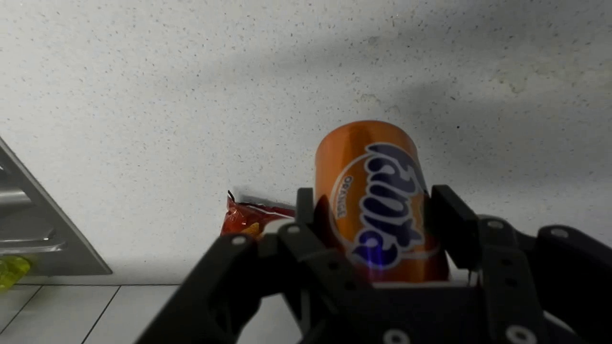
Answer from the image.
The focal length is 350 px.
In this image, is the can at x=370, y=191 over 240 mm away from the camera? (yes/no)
No.
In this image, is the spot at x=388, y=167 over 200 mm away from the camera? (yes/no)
No.
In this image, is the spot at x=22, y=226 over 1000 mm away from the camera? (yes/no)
No.
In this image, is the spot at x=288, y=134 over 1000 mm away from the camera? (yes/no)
No.
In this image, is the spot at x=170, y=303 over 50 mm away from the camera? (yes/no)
Yes.
